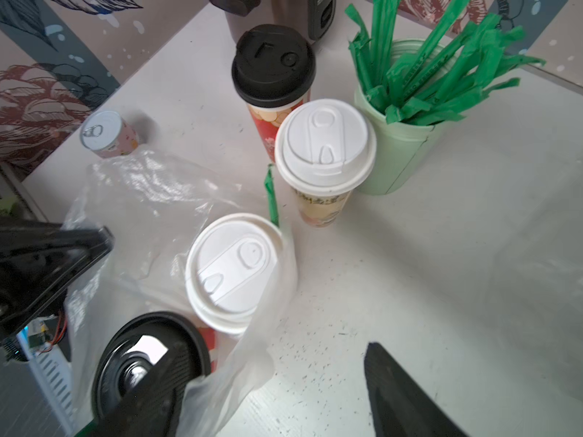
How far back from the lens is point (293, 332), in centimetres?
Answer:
33.8 centimetres
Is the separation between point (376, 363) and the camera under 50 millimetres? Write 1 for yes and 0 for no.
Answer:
0
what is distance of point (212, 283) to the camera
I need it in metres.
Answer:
0.183 metres
